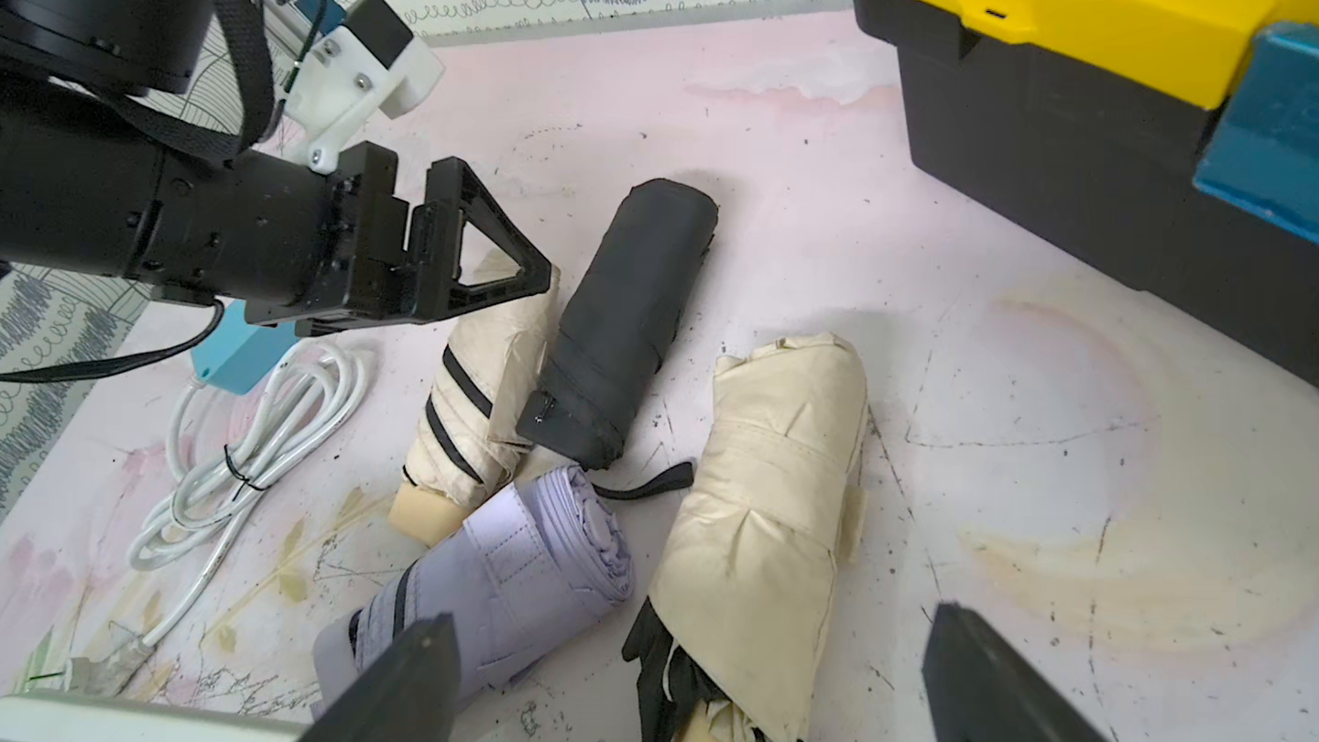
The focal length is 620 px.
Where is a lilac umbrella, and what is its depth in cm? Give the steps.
Position in the image: (498, 575)
Edge pixels: (428, 551), (515, 678)
Size in the image = sqrt((515 - 428)**2 + (678 - 551)**2) = 154 px
Real size ~ 6.9 cm
Depth = focal length * real size / size in the image = 620 * 6.9 / 154 = 27.8 cm
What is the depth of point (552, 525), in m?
0.281
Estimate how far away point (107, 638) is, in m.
0.405
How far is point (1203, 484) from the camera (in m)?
0.241
